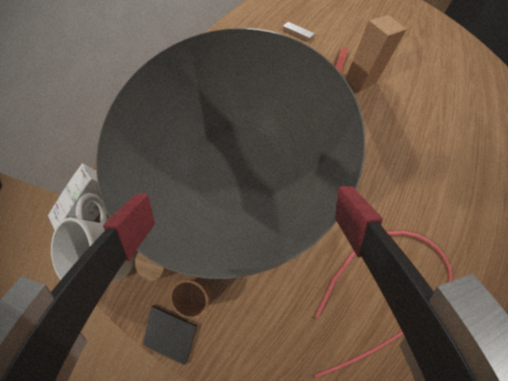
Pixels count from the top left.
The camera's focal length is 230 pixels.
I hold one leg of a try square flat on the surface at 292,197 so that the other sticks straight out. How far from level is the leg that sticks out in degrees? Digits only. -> 41
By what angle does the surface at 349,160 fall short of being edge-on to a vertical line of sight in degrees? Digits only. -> 13
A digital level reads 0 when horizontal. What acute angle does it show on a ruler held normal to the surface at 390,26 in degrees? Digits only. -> 90
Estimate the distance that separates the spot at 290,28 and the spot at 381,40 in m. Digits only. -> 0.195
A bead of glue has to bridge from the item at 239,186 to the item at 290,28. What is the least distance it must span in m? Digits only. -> 0.171
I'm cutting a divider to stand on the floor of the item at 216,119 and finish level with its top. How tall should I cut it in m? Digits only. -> 0.115
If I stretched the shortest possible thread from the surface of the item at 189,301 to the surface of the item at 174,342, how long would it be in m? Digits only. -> 0.024
